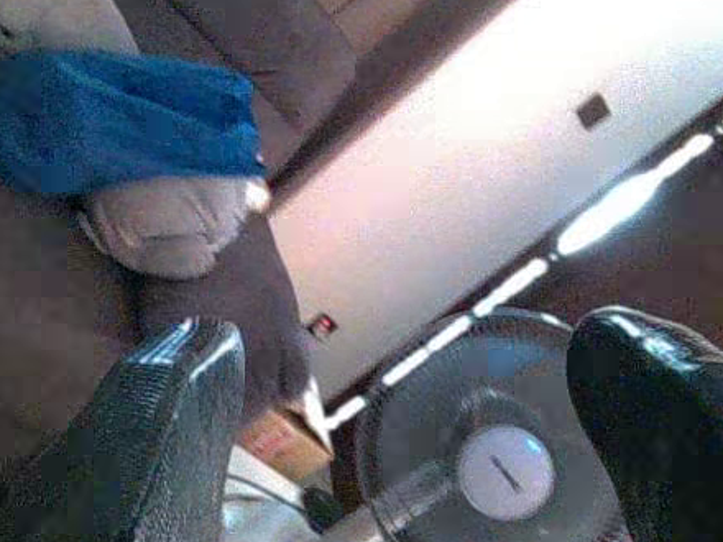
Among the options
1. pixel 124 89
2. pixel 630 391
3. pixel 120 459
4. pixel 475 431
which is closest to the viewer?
pixel 120 459

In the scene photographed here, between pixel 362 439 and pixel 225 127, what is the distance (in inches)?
18.37

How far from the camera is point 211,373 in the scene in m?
0.084

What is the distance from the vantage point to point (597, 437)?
0.311 feet

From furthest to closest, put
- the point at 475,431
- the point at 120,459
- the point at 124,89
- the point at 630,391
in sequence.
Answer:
the point at 124,89, the point at 475,431, the point at 630,391, the point at 120,459

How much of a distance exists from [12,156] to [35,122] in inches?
1.95

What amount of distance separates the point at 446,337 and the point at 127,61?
1.867 feet

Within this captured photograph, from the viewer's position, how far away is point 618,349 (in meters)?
0.089

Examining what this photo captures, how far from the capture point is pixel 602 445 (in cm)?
9.3

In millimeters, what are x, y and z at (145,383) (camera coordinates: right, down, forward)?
(-24, 13, 73)

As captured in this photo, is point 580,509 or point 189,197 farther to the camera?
point 189,197

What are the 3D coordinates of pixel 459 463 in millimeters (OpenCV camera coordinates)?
(106, 209, 708)

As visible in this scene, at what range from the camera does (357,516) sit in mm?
919

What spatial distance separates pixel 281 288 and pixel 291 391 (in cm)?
17.0

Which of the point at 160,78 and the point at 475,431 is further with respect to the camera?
the point at 160,78

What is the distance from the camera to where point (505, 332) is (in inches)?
30.58

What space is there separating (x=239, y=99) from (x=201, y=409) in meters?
0.927

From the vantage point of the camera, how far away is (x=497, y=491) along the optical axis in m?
0.695

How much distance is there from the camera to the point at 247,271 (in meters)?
0.997

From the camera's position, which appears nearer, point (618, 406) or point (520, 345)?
point (618, 406)

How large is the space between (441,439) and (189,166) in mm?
487

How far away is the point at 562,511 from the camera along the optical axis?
0.763 metres

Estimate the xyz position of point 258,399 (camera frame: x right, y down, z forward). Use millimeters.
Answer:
(-150, 190, 964)
